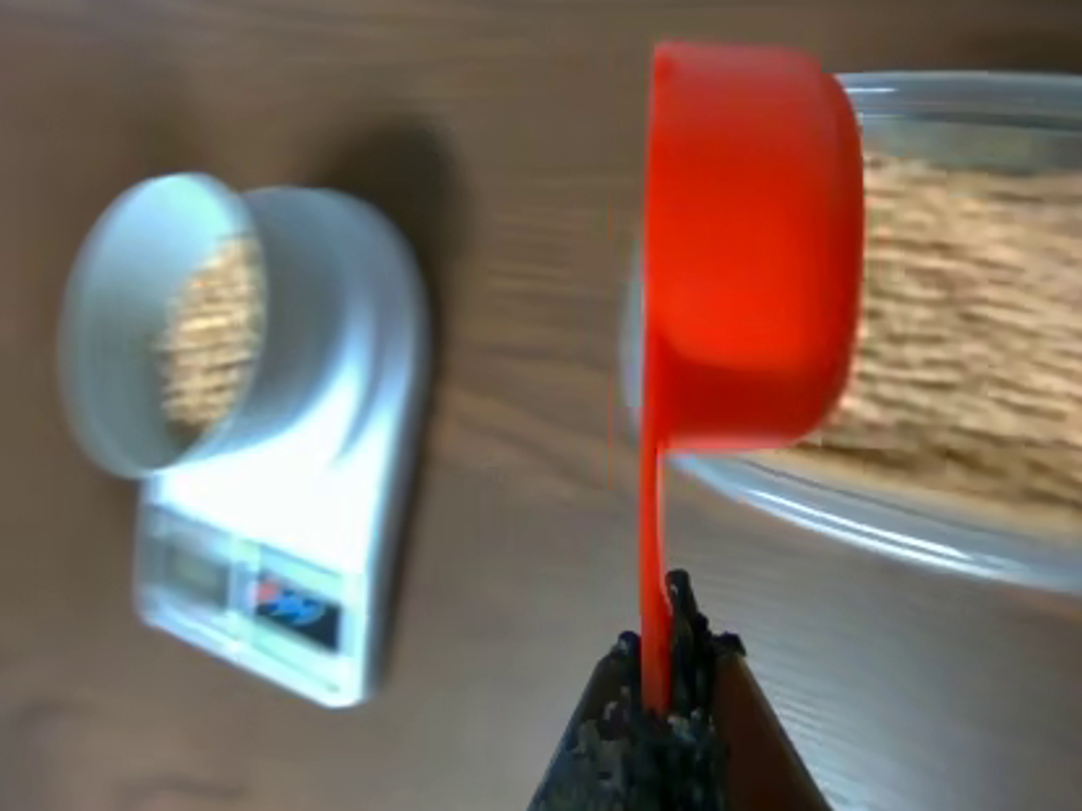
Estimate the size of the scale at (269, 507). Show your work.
Real size: about 22.2 cm
Edge pixels: (196, 644), (272, 189)
Size in pixels = sqrt((272 - 196)^2 + (644 - 189)^2) = 461 px
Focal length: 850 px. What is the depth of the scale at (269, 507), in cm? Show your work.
Depth = focal length * real size / size in pixels = 850 * 22.2 / 461 = 40.9 cm
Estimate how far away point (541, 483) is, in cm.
34.3
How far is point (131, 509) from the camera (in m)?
0.47
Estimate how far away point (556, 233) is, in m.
0.35
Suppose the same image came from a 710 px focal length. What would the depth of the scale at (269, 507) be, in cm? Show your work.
Depth = focal length * real size / size in pixels = 710 * 22.2 / 461 = 34.2 cm
